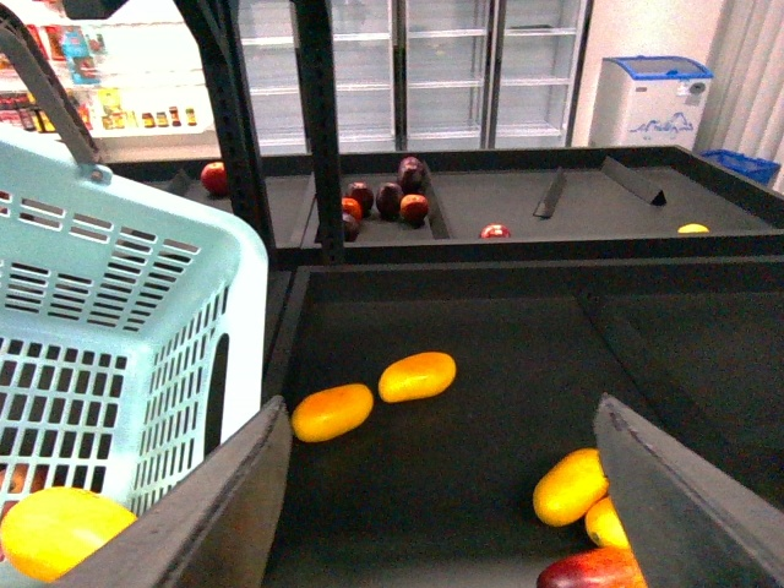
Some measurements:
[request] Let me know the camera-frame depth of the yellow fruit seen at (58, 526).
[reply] Roughly 32.6 centimeters from the viewpoint.
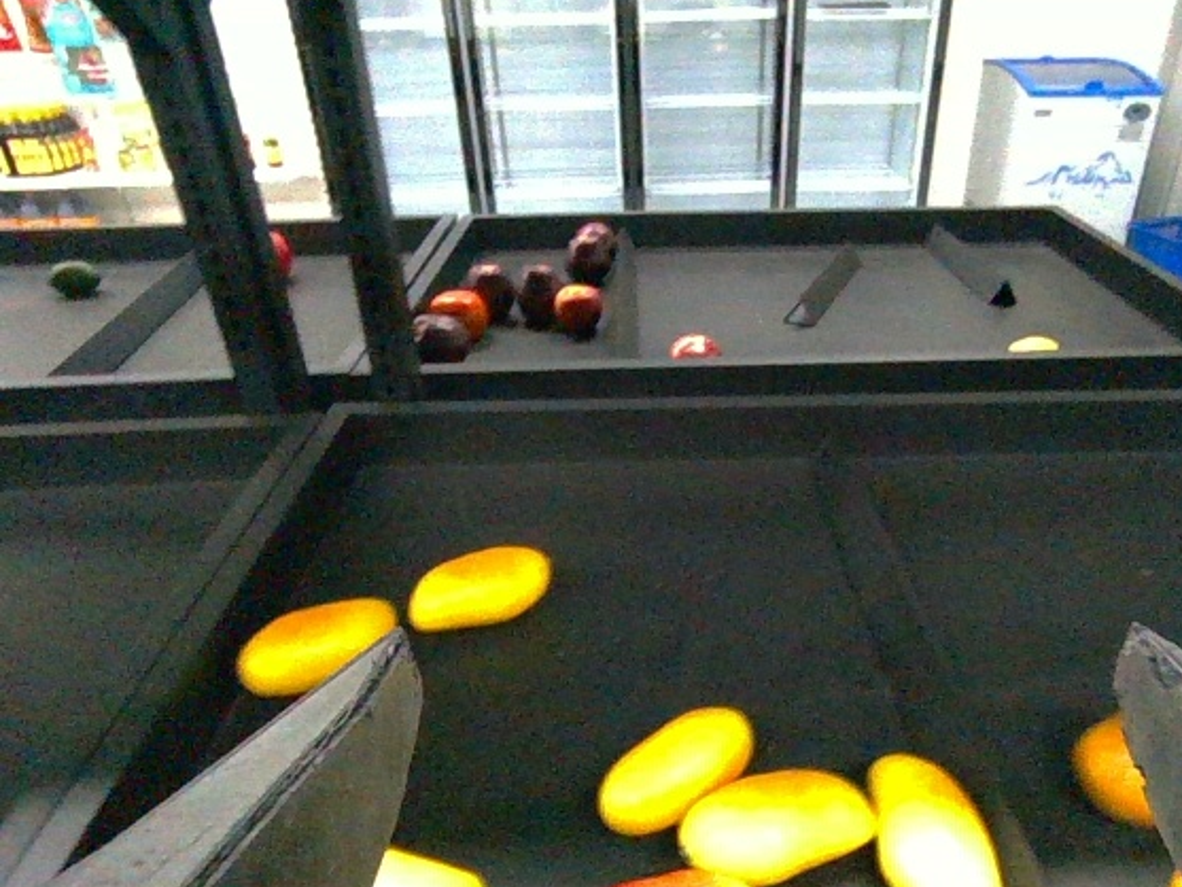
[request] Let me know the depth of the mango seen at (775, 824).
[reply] Roughly 51.2 centimeters from the viewpoint.
